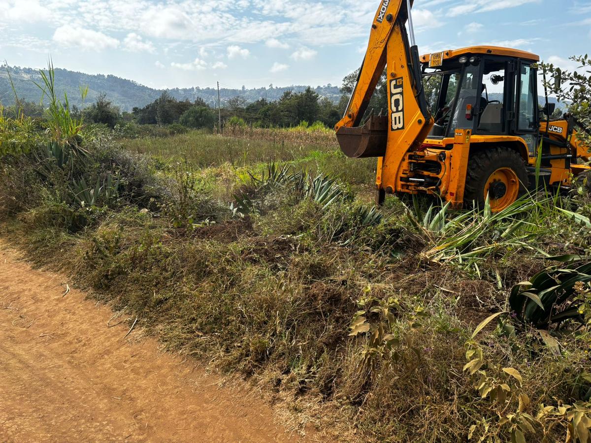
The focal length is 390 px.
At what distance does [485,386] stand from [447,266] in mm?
1508

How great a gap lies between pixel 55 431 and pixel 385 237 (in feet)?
10.2

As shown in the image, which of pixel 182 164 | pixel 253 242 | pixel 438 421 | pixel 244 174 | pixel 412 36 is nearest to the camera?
pixel 438 421

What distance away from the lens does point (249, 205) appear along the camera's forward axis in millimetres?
5371

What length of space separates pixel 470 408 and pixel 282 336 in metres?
1.32

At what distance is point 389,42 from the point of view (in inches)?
205

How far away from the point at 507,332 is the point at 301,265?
1669 mm

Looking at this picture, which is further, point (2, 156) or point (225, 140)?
point (225, 140)

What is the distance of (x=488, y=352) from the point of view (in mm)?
2365

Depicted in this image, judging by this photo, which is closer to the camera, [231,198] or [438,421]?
[438,421]

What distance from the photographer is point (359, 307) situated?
10.1 ft

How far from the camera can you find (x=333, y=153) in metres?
12.3

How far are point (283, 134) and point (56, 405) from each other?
1947 cm

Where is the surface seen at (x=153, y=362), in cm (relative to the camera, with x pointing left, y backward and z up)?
(108, -298, -107)

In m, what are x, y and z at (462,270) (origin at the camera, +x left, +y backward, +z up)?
(-1.40, -3.30, -0.41)

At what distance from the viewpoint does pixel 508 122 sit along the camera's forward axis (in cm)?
609

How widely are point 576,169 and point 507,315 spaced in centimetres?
579

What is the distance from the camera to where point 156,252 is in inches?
161

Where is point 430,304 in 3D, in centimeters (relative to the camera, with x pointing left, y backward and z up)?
(-98, -284, -60)

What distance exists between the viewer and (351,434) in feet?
7.47

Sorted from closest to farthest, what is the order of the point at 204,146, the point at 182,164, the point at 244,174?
the point at 244,174
the point at 182,164
the point at 204,146

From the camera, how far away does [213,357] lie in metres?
2.91

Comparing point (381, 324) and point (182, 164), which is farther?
point (182, 164)
